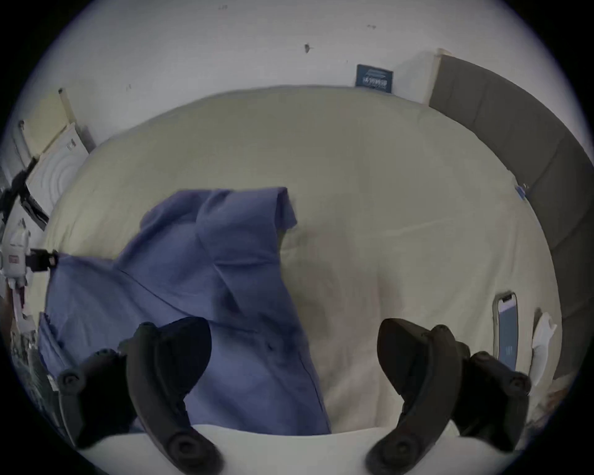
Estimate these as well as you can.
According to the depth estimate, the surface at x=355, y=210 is 7 inches from the camera.
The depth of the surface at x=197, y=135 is 12 inches.
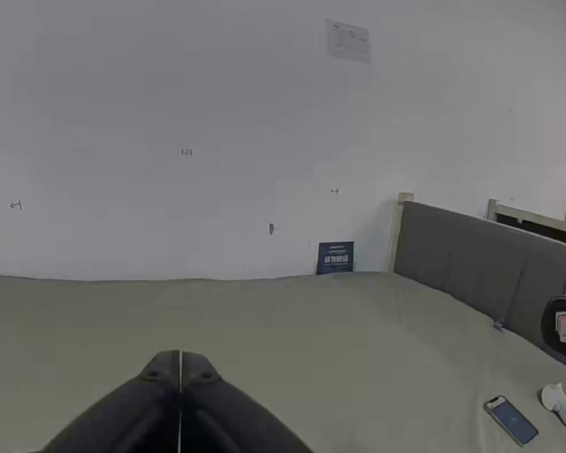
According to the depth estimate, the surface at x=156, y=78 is 40 inches from the camera.
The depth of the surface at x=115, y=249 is 42 inches.
